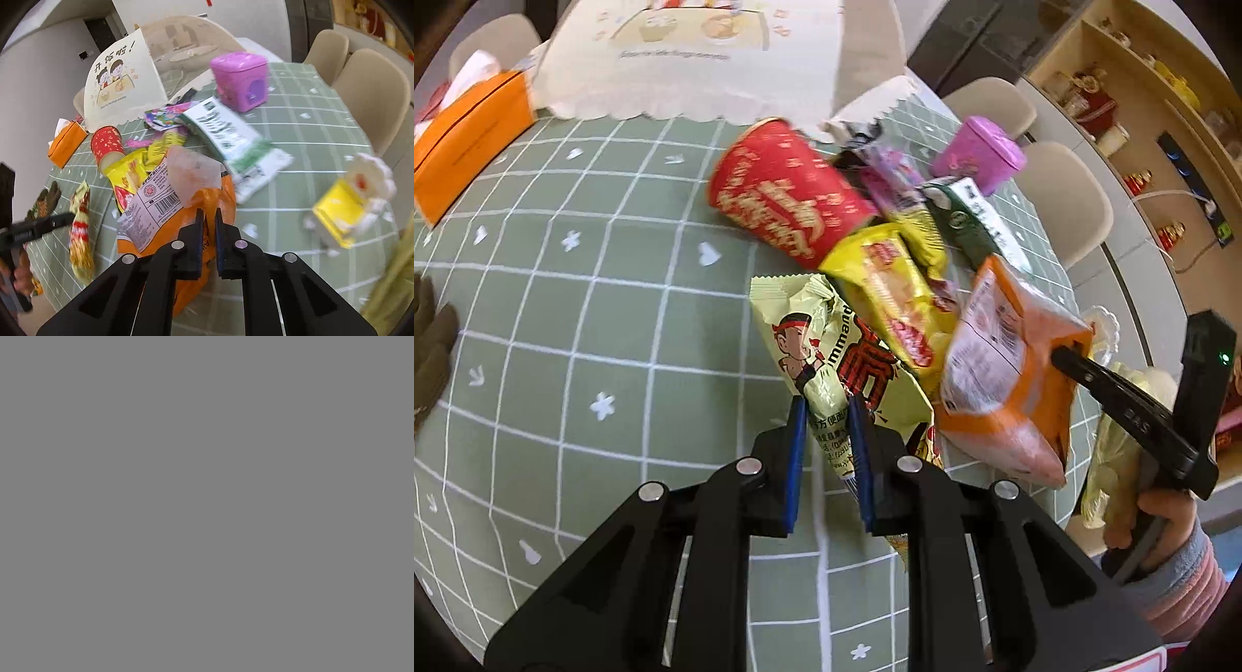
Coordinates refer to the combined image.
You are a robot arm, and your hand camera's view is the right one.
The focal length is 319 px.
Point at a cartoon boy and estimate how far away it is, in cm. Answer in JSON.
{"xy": [794, 342], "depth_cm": 12.4}
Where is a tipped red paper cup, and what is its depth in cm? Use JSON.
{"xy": [781, 192], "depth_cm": 16.3}
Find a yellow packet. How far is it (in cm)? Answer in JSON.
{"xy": [896, 305], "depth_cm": 18.7}
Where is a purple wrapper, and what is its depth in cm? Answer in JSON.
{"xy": [891, 176], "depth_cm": 22.4}
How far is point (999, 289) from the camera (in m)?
0.206
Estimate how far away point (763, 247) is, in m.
0.204
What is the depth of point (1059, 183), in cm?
67.5
